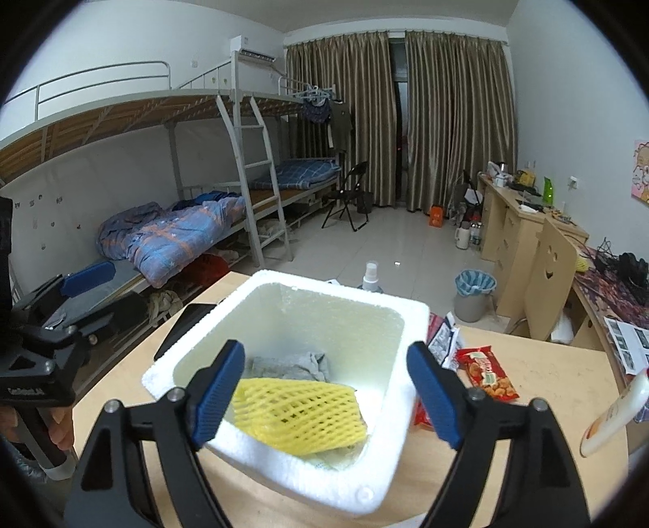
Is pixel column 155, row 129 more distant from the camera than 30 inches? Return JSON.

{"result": true}

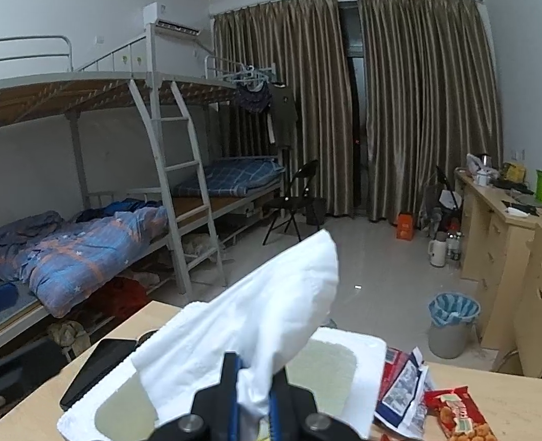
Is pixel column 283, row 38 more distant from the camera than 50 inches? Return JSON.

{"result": true}

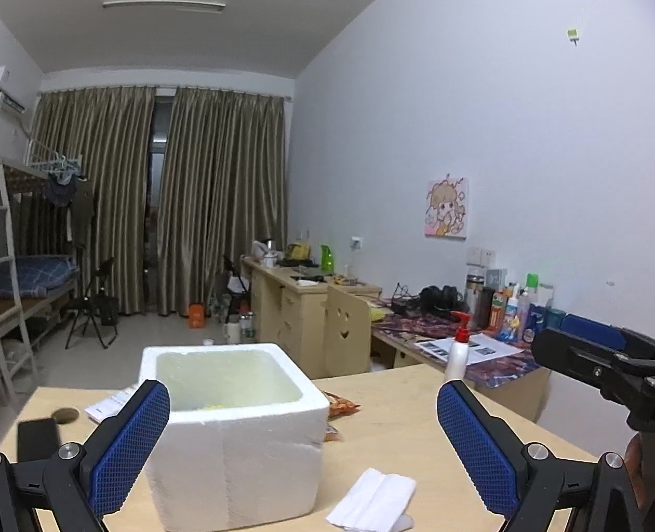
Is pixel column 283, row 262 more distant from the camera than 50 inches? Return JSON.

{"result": true}

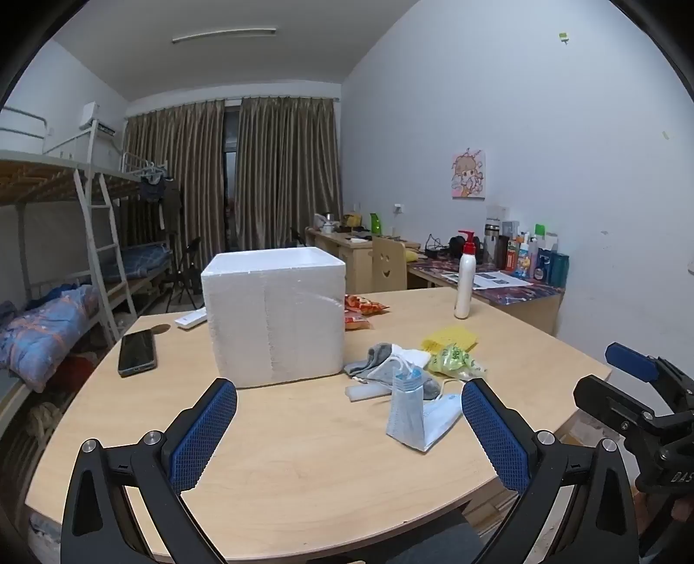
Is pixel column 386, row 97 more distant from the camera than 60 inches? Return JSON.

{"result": true}

